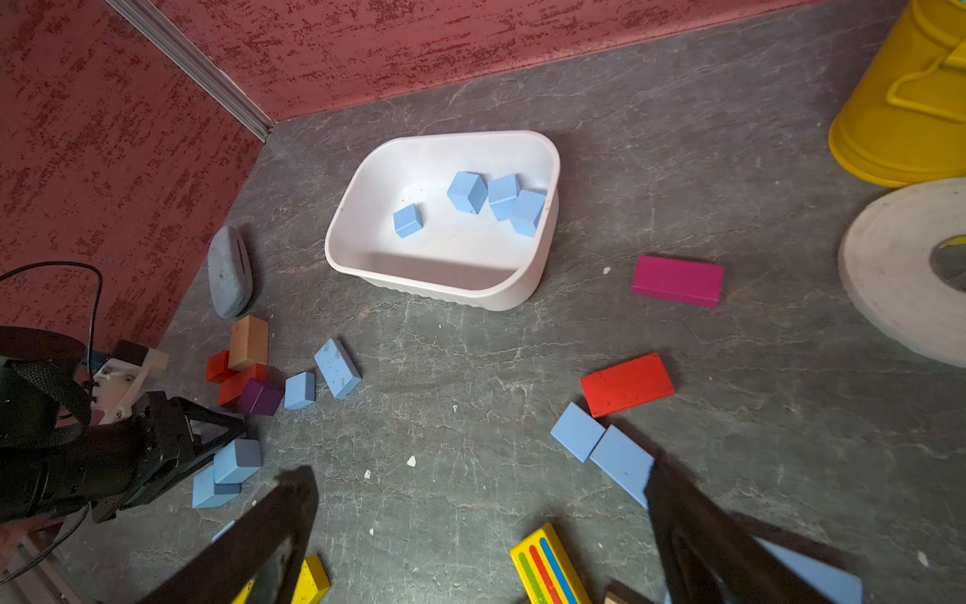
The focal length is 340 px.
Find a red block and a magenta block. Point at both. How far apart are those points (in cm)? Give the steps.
Red block: at (635, 382), depth ≈ 25.2 cm
Magenta block: at (682, 282), depth ≈ 26.7 cm
Offset across the image ≈ 8.3 cm
Depth offset = 26.7 − 25.2 = 1.5 cm
Total distance = √(offset across the image² + depth offset²) = √(8.3² + 1.5²) = 8.4 cm
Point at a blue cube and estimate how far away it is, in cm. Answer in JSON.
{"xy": [468, 190], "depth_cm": 36.7}
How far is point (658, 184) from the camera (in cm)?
32.1
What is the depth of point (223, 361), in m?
0.42
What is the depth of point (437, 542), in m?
0.28
